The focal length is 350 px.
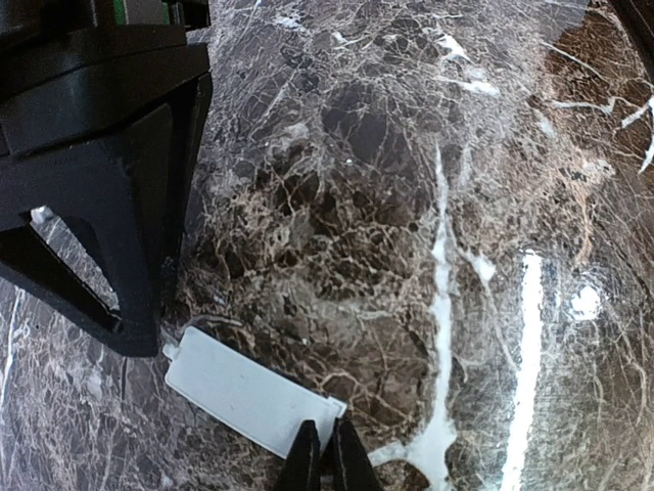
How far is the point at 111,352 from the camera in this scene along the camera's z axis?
124 mm

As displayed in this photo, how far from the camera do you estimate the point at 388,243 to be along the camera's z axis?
113 mm

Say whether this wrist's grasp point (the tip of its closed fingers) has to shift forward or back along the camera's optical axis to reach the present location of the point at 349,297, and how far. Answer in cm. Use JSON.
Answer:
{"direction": "forward", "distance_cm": 1.8}

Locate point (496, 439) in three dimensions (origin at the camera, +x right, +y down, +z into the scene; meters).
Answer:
(0.053, 0.057, 0.084)

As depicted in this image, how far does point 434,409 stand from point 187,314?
3.56 inches

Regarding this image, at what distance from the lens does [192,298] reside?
0.403ft

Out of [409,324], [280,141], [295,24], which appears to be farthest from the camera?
[295,24]

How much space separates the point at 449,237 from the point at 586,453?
0.087 m

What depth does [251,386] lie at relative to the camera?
0.350ft

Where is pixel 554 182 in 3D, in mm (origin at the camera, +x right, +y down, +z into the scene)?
(84, -23, 105)

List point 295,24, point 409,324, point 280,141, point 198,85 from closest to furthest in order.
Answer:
1. point 198,85
2. point 409,324
3. point 280,141
4. point 295,24

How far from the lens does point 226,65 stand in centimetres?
16.4

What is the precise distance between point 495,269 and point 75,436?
0.183m

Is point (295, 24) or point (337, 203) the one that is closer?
point (337, 203)

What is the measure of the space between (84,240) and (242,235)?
0.190 feet

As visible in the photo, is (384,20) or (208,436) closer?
(208,436)

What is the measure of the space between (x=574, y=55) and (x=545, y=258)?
109 mm

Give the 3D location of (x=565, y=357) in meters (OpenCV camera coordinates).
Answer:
(0.077, 0.034, 0.086)

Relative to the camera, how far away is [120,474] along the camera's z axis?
106 millimetres

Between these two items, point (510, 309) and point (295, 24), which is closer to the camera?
point (510, 309)

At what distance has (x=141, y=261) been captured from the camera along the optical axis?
0.216 feet

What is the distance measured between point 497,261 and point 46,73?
0.391 ft

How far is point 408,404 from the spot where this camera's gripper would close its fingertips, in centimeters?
2.5

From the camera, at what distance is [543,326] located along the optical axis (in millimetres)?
92

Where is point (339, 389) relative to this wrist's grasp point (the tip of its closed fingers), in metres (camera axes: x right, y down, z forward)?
(0.004, -0.011, 0.009)

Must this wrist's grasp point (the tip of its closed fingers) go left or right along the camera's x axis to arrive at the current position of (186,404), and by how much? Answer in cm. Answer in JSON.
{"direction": "left", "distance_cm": 4.9}

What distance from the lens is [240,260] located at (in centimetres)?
12.3
